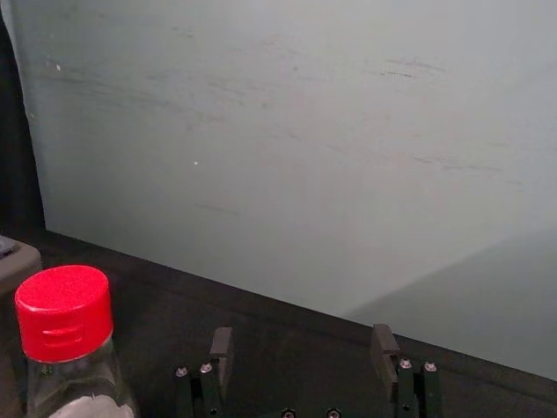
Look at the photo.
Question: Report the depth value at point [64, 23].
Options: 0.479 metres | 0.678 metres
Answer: 0.678 metres

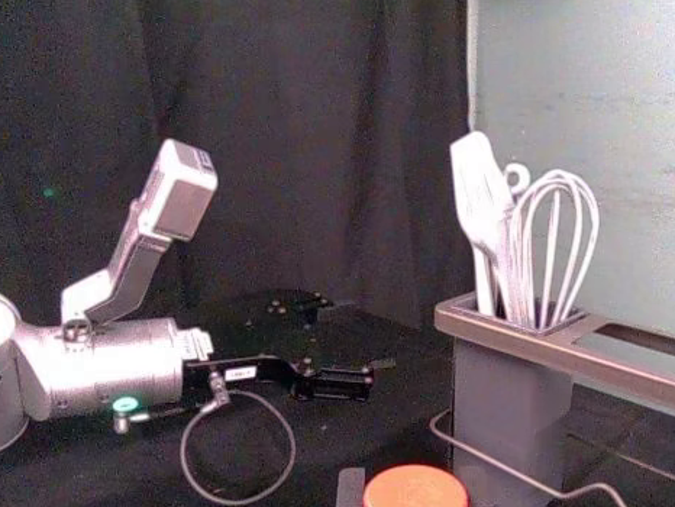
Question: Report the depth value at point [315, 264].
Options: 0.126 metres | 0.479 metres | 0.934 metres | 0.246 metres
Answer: 0.934 metres

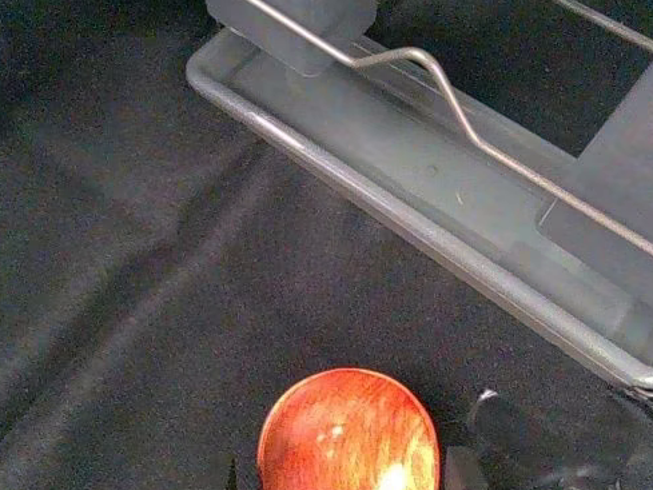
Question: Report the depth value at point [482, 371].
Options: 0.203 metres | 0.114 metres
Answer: 0.203 metres

